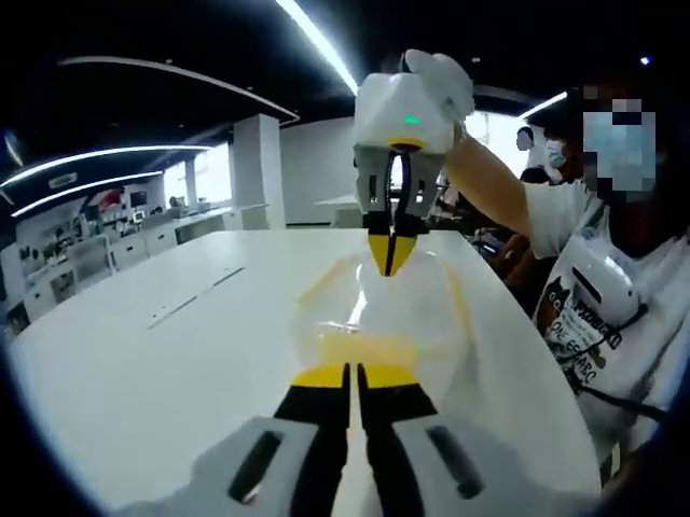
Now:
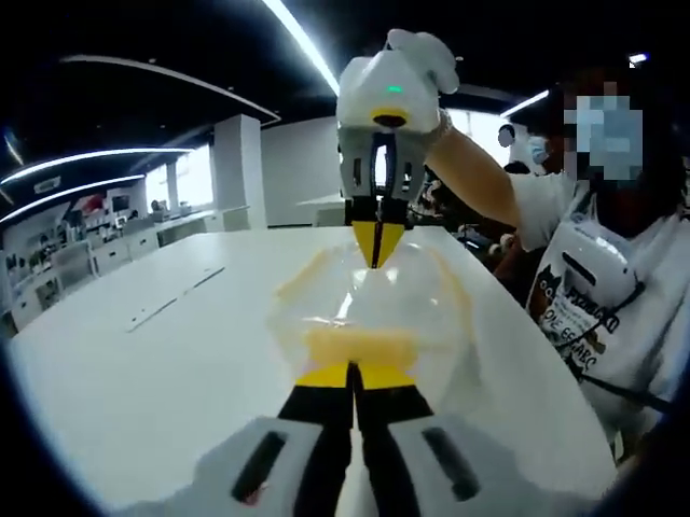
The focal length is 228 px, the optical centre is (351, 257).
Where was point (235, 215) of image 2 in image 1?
[253, 213]
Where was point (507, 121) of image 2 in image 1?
[525, 123]
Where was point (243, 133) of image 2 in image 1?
[262, 132]
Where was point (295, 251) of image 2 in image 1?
[313, 253]
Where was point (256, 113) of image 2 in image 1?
[275, 113]
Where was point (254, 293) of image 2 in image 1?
[272, 294]
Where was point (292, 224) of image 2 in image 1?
[310, 223]
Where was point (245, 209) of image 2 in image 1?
[263, 207]
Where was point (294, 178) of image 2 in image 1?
[313, 177]
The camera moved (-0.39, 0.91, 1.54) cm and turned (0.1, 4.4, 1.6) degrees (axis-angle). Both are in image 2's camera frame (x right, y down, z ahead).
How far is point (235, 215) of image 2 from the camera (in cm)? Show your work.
Same point in image 1: (253, 213)
Lens distortion: too large to triangulate
Estimated depth ≈ 388.1 cm
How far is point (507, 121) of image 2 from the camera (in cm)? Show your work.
Same point in image 1: (525, 123)
Lens distortion: too large to triangulate
Estimated depth ≈ 366.0 cm
